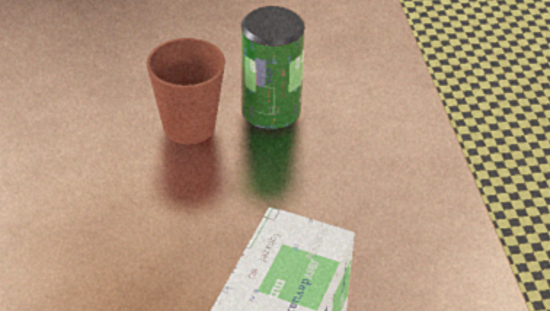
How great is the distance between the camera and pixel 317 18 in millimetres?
1315

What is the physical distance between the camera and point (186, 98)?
43.02 inches

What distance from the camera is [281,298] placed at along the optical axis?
64.7cm

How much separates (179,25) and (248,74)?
0.675 ft

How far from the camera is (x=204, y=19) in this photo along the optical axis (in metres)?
1.308

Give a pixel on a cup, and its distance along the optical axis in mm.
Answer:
(194, 103), 1101 mm

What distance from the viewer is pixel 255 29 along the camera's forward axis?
1096 millimetres

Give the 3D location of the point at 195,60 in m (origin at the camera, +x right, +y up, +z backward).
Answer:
(-0.084, 0.101, -1.149)

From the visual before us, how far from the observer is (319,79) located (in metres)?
1.232

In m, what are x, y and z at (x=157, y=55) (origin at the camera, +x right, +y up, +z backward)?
(-0.121, 0.103, -1.128)

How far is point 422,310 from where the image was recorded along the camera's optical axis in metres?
0.996

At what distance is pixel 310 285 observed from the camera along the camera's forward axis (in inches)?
25.79

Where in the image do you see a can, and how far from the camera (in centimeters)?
(271, 66), 110.3 centimeters

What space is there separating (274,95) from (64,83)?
0.822 feet
